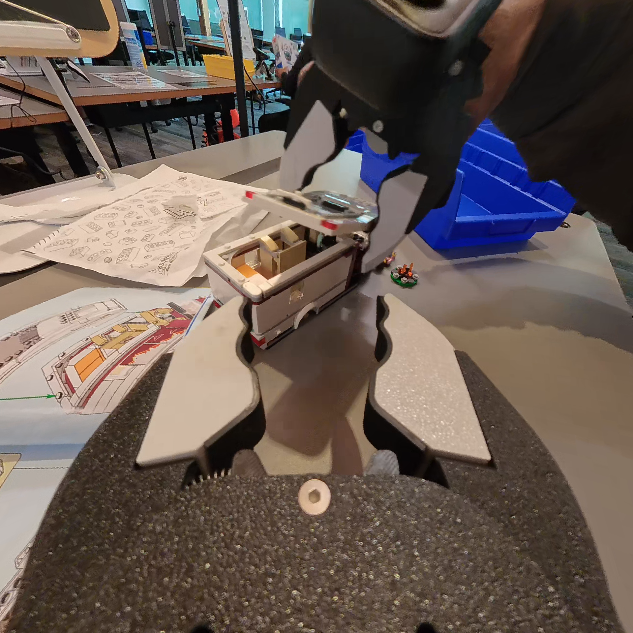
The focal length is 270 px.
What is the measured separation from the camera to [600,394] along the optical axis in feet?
0.771

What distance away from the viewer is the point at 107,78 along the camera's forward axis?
1.448 m

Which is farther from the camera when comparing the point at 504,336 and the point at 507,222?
the point at 507,222

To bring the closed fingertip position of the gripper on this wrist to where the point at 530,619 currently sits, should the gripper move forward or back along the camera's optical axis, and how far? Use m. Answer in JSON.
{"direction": "back", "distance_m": 0.107}

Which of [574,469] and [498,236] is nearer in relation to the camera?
[574,469]

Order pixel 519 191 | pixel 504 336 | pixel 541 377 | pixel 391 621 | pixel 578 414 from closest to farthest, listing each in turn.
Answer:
pixel 391 621 → pixel 578 414 → pixel 541 377 → pixel 504 336 → pixel 519 191

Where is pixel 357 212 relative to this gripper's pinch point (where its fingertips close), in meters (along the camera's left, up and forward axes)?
(-0.034, 0.073, 0.067)

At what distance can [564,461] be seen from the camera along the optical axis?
0.191m

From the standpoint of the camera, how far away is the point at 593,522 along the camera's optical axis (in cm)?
16.7

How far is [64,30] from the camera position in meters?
0.286

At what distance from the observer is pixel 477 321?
0.283 meters

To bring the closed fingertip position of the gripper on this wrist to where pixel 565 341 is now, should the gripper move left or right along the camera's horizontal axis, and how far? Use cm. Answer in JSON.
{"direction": "right", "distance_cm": 26.0}

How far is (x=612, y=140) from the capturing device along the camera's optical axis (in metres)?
0.184

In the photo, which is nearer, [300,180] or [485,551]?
[485,551]

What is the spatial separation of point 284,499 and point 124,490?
34mm

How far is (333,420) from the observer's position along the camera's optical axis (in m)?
0.193

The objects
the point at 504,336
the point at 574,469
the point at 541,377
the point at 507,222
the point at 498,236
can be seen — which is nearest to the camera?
the point at 574,469

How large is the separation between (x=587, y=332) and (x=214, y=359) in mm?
385

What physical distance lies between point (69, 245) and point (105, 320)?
16.4 cm

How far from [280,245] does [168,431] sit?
7.35 inches

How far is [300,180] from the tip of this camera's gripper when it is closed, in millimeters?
108

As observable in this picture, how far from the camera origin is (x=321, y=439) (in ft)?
0.603

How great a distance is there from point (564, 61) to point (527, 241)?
1.069 ft

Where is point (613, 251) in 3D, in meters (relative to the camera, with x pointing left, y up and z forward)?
(-2.256, 0.492, 2.019)

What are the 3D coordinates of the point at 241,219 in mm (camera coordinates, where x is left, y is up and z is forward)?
(93, 120, 327)

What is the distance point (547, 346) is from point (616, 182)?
14.8 cm

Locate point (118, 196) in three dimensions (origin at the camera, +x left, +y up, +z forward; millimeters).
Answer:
(272, 165, 365)
